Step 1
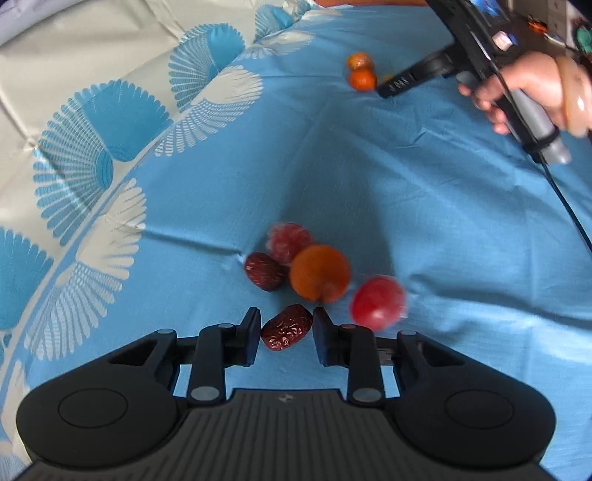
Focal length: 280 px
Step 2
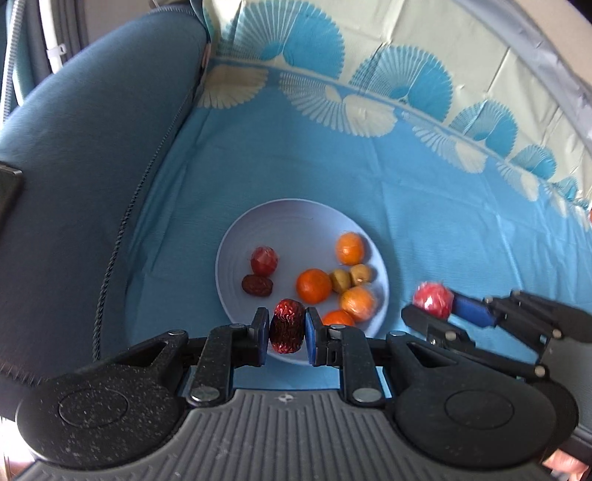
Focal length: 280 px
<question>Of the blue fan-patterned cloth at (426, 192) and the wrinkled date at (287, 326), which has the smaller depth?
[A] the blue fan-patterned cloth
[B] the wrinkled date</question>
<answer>B</answer>
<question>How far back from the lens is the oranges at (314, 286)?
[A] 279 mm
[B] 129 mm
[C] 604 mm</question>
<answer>A</answer>
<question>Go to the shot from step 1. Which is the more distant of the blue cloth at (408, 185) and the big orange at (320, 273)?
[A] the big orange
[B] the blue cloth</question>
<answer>B</answer>
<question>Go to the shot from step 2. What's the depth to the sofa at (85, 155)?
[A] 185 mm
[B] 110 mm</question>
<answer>A</answer>
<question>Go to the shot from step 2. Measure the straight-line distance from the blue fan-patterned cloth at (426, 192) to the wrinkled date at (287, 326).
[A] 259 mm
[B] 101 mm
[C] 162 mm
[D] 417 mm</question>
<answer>D</answer>
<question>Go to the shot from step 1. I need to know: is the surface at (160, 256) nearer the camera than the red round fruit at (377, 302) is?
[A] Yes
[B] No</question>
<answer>B</answer>
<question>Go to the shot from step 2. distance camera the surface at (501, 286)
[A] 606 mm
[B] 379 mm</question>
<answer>B</answer>
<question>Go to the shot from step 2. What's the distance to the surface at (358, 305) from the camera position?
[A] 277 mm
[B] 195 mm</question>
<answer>A</answer>
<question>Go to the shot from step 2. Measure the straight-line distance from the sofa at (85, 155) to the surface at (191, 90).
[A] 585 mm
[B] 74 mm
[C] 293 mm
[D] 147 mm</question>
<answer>C</answer>
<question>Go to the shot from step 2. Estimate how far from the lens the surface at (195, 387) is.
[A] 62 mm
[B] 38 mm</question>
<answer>A</answer>
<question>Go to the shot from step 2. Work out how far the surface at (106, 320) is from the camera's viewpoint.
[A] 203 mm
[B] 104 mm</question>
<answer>A</answer>
